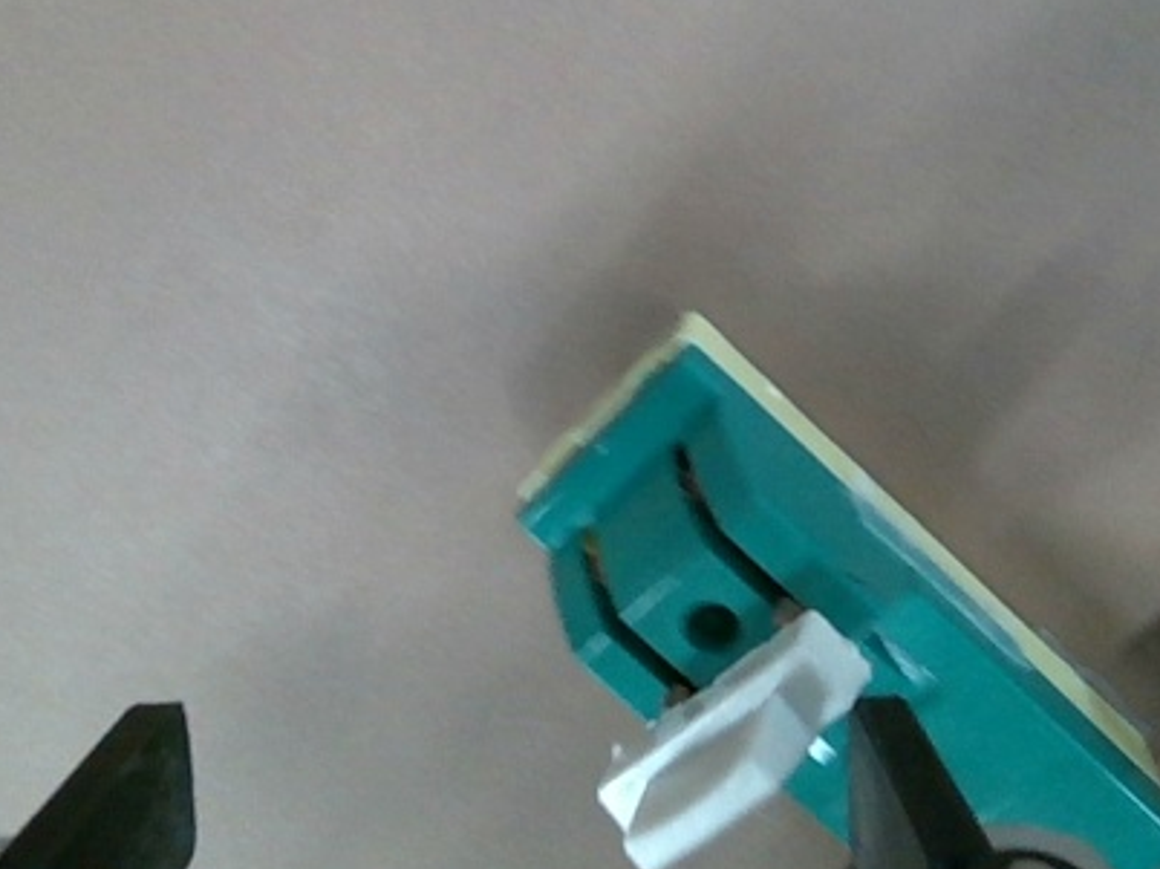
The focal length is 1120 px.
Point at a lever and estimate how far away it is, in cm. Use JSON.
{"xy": [728, 757], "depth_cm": 14.5}
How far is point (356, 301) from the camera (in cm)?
21.1
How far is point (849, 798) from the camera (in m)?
0.15
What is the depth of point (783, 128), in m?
0.19
